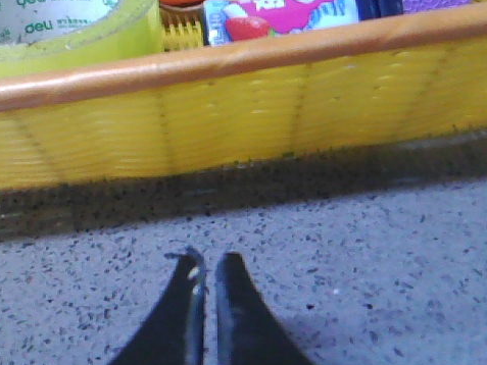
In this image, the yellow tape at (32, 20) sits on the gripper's left.
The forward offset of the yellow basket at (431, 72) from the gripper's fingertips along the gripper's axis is 5 centimetres.
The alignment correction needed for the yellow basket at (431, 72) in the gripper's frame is 7 centimetres right and 4 centimetres up.
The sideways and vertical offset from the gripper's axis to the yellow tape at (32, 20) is 9 centimetres left and 4 centimetres up.
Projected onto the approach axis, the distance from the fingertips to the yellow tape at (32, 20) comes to 17 centimetres.
